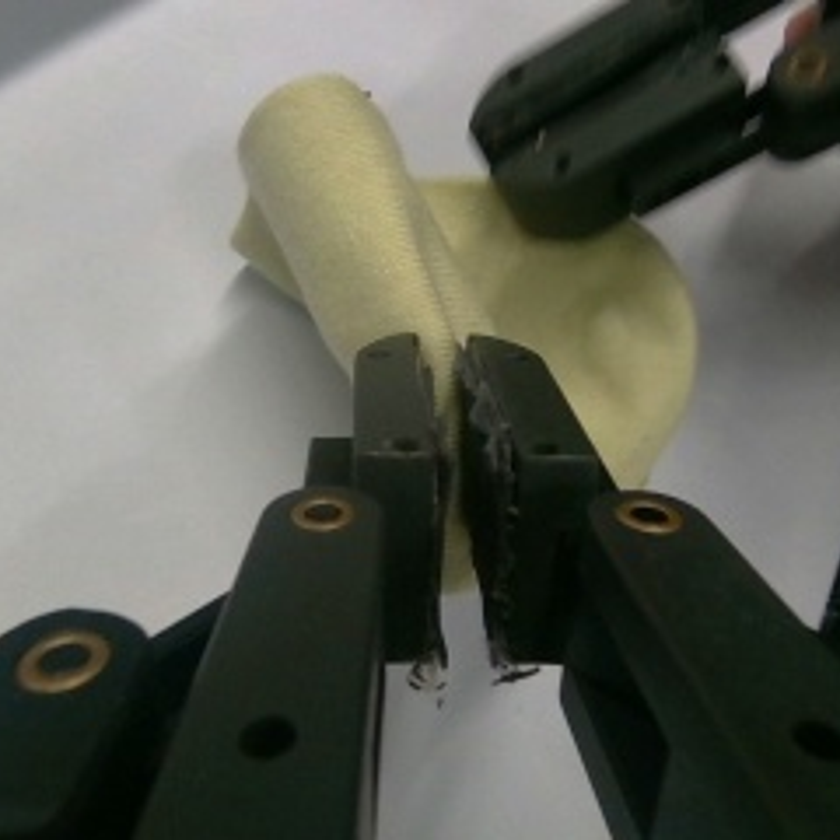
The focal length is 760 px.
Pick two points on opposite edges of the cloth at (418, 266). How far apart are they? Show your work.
Physical size ≈ 8.3 cm
Edges: (246, 180), (684, 399)
Size in pixels = sqrt((684 - 246)^2 + (399 - 180)^2) = 490 px
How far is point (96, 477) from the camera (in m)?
0.13
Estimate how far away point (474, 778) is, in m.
0.13
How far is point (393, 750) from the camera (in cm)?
12.6
